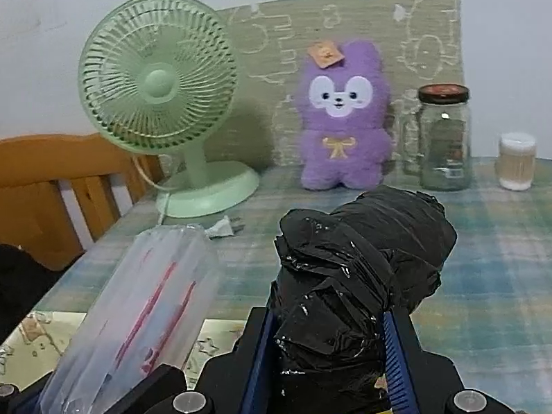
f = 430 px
<question>For the green fan to come early in a sideways sweep across the picture, which side should the sweep start on, left or right?
1) left 2) right</question>
<answer>1) left</answer>
<question>If a person looks straight into the lens, is the jar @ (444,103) on their left side relative to the purple plush toy?
1) no 2) yes</question>
<answer>2) yes</answer>
<question>Would a robot be mistaken if it reported that the green fan appears left of the jar in the camera image?
1) no 2) yes</question>
<answer>1) no</answer>
